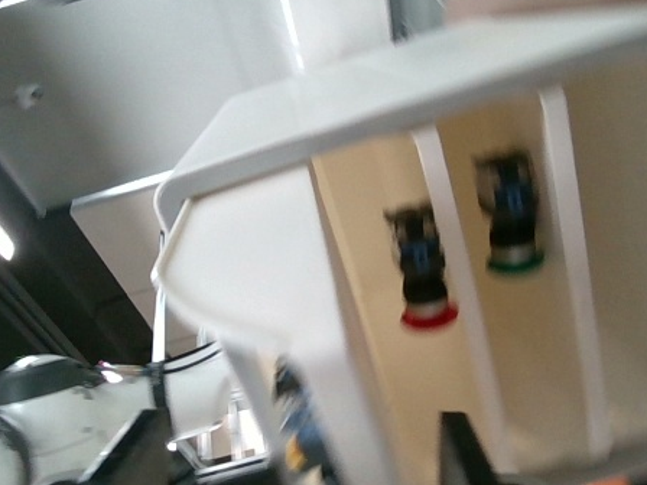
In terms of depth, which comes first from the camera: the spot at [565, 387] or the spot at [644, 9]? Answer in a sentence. The spot at [644, 9] is nearer the lens.
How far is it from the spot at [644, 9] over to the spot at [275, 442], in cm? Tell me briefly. 31.8 centimetres
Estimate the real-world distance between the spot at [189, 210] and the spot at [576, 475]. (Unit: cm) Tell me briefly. Close to 30.5 centimetres.
